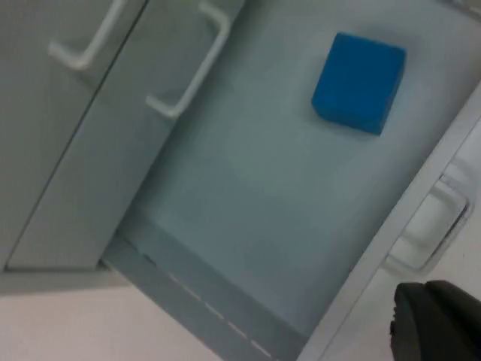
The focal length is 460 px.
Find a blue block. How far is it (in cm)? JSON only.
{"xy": [360, 83], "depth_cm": 32.2}
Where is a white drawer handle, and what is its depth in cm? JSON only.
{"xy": [428, 234], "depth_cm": 33.7}
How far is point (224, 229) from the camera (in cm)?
40.2
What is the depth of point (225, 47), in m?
0.425
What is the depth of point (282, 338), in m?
0.361
